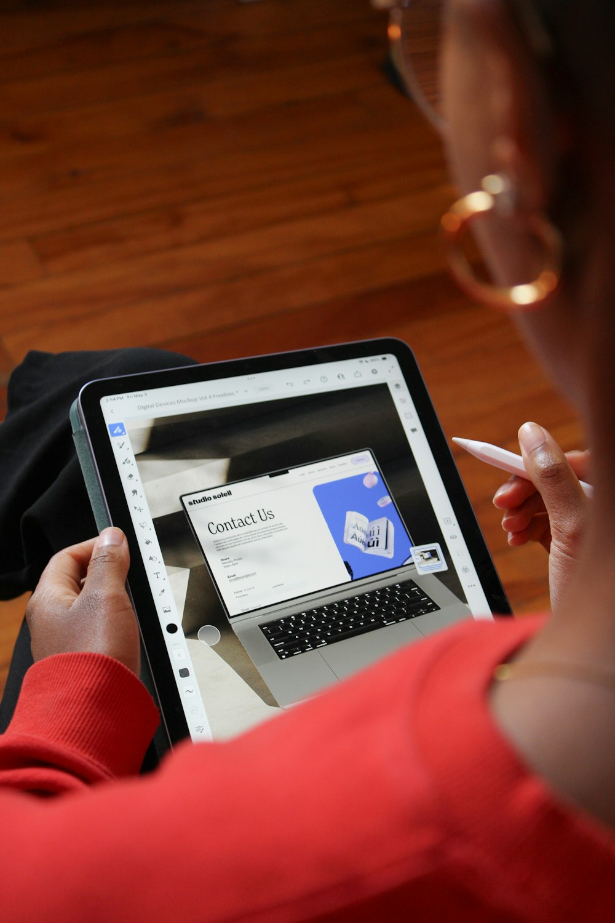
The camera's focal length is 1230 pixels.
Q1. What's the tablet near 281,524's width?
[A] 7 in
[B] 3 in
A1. A

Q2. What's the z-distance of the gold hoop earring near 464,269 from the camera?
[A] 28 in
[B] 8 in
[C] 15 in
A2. C

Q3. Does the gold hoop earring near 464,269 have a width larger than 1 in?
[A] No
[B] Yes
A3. B

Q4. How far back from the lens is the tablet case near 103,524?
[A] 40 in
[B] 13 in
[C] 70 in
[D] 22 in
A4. D

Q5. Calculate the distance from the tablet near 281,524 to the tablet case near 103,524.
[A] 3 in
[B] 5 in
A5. A

